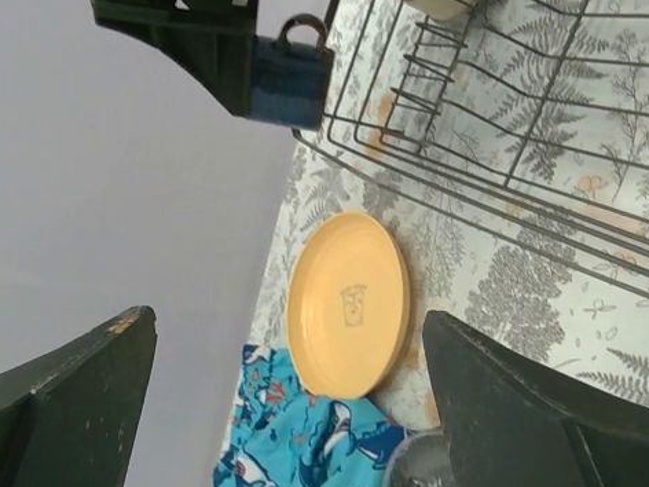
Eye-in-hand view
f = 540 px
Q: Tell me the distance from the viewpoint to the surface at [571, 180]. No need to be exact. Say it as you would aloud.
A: forty centimetres
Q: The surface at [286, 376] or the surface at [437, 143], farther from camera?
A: the surface at [286, 376]
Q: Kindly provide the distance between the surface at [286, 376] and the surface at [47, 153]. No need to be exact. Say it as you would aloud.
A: thirty-eight centimetres
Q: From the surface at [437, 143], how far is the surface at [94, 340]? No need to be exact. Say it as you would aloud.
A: forty-five centimetres
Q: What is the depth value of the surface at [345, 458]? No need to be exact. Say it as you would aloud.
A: forty-six centimetres
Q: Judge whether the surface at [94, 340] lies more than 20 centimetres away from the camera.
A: no
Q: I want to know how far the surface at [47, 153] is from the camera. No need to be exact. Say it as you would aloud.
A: sixty-one centimetres
